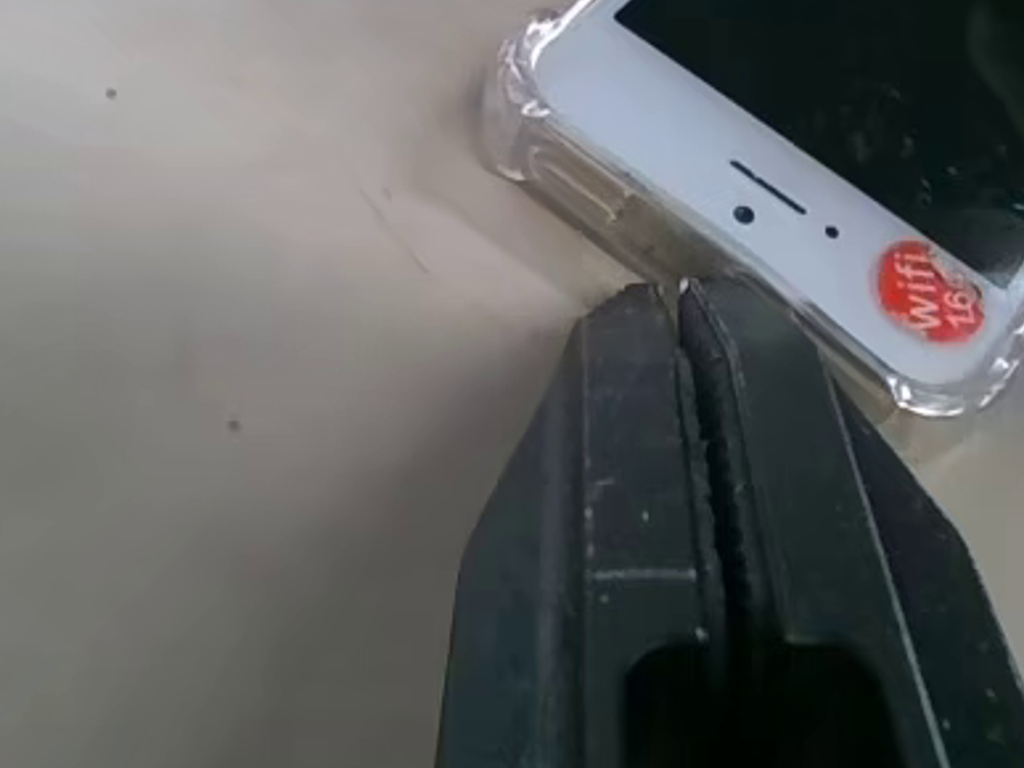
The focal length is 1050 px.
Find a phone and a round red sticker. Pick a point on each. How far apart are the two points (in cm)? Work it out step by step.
Phone: at (890, 67), depth ≈ 11.6 cm
Round red sticker: at (932, 300), depth ≈ 10.3 cm
Gap across the image ≈ 2.6 cm
Depth gap = 11.6 − 10.3 = 1.3 cm
Straight-line distance = √(gap across the image² + depth gap²) = √(2.6² + 1.3²) = 2.9 cm
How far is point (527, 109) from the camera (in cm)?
10.5
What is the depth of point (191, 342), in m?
0.096
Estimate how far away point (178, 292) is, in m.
0.098
